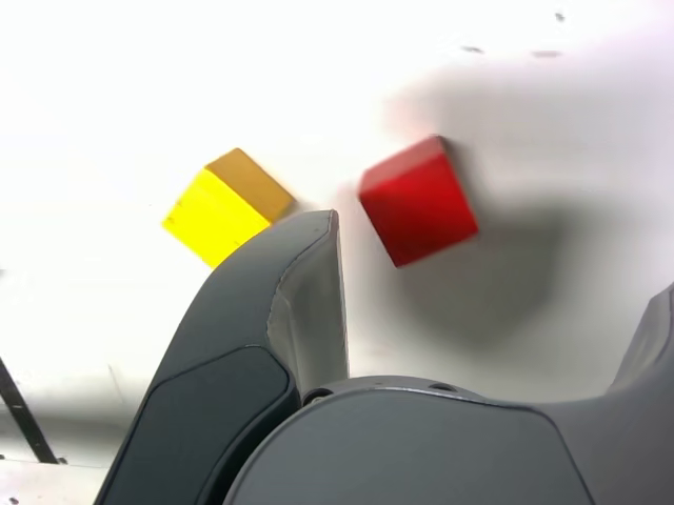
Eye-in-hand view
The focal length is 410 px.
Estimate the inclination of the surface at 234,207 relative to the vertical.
87 deg
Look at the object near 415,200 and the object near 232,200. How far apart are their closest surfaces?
3.9 centimetres
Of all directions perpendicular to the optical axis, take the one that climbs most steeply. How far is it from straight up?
63 deg
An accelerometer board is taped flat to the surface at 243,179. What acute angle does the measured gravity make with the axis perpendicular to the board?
89 deg
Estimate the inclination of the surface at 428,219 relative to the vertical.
87 deg
